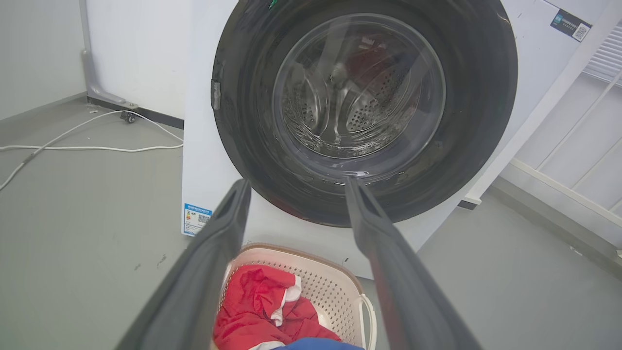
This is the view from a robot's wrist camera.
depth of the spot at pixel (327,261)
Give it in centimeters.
54.8 cm
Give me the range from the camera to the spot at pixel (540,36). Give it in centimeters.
34.8 cm
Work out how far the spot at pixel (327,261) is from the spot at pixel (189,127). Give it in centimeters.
41.5 cm
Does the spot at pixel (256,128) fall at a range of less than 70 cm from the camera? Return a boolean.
True
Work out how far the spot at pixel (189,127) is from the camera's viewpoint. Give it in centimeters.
46.8 cm
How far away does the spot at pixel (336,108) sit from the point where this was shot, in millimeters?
478 mm
